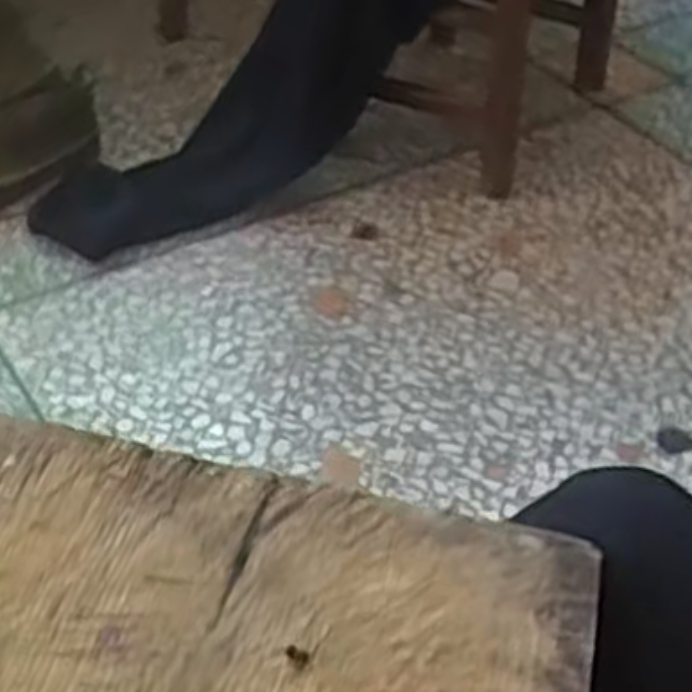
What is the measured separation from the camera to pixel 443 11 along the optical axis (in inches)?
53.76

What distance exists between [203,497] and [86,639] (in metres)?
0.089

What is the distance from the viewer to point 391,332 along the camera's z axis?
1.243m

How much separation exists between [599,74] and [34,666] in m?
1.261

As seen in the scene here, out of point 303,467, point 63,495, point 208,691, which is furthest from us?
point 303,467

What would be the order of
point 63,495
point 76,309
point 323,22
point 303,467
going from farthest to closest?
point 323,22, point 76,309, point 303,467, point 63,495

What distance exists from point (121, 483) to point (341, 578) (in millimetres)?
118

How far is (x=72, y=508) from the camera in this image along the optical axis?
569mm

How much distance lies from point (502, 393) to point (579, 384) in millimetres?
80

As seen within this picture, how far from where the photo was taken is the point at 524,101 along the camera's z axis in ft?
4.861

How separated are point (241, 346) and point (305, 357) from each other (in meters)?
0.068

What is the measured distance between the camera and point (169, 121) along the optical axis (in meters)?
1.521

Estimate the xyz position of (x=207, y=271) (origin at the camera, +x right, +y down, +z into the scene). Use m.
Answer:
(-0.152, -0.082, 1.304)

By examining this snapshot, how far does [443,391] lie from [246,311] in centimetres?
22.7

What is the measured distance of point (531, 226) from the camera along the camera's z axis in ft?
4.481

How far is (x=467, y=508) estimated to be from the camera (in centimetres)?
109.9

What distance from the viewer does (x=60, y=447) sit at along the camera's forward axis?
0.590 m

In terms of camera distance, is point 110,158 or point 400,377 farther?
point 110,158

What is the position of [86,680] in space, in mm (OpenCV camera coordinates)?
(-109, 140, 506)

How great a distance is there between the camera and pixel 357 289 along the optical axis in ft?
4.183

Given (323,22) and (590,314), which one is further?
(323,22)

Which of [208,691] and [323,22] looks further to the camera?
[323,22]

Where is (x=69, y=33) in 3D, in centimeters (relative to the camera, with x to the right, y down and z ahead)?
(-37.0, -41.8, 157.0)
